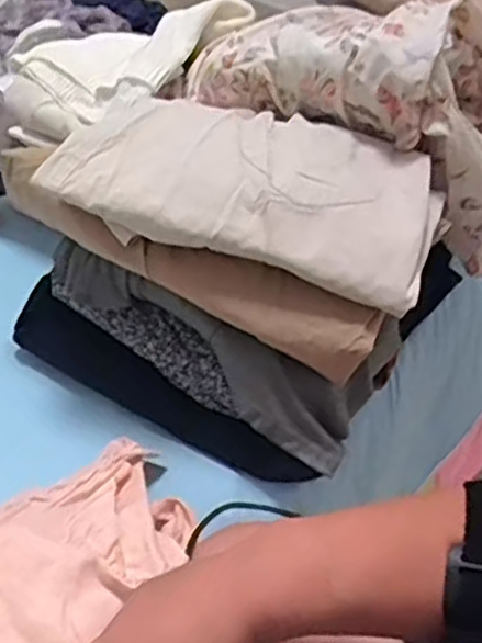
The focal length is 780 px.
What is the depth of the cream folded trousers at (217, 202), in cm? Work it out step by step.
Edges: (63, 140), (431, 239)
True size: about 31.5 cm
Size in pixels = sqrt((431 - 63)^2 + (239 - 140)^2) = 381 px
Depth = focal length * true size / size in pixels = 780 * 31.5 / 381 = 64.5 cm
